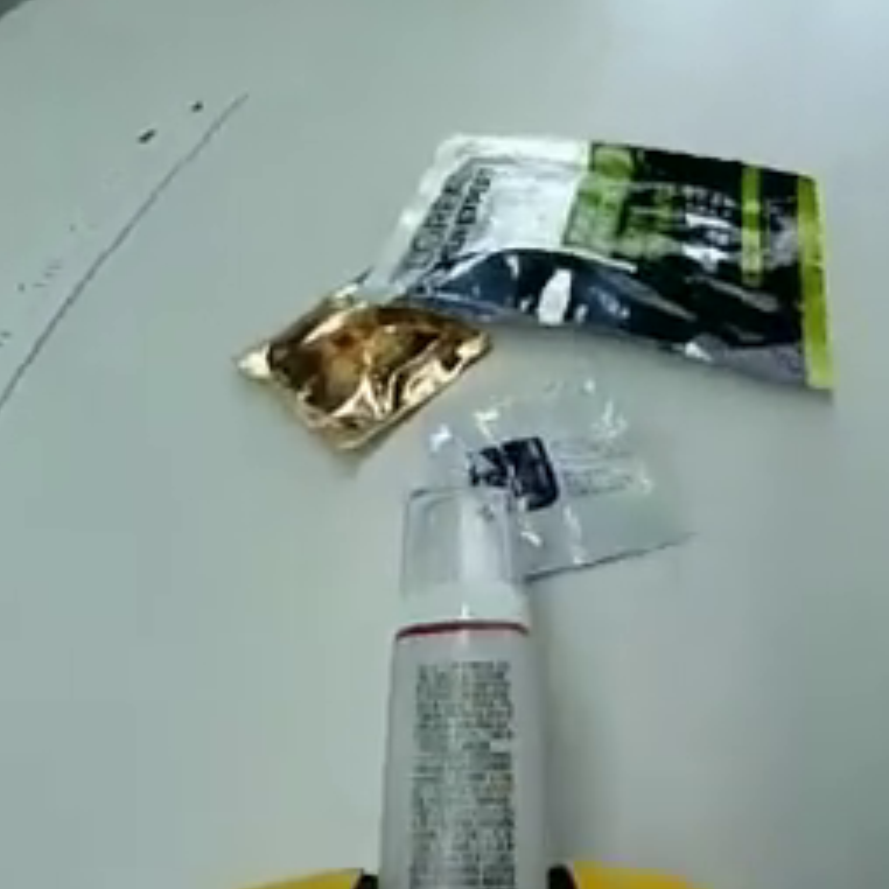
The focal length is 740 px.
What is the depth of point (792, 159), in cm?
26.6
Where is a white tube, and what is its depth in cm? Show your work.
Position in the image: (463, 775)
Endpoints: (386, 778), (540, 778)
Apparent span = 540 − 386 = 154 px
True span ≈ 2.6 cm
Depth = focal length × true span ÷ apparent span = 740 × 2.6 ÷ 154 = 12.5 cm
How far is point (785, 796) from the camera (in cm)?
15.3
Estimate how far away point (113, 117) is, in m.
0.382
